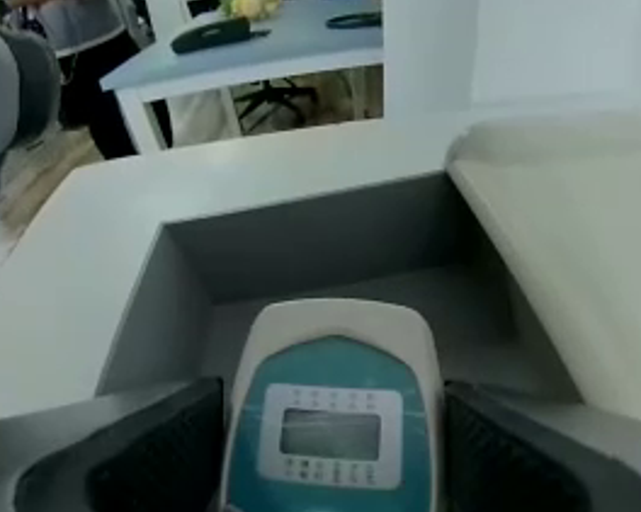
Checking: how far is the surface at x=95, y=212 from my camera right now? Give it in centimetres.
26.0cm
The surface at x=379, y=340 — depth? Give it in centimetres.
9.2cm
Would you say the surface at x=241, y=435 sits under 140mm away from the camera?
yes
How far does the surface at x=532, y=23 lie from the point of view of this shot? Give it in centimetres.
27.2cm
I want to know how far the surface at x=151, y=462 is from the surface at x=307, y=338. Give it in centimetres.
4.5cm
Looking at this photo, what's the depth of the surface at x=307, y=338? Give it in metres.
0.094m
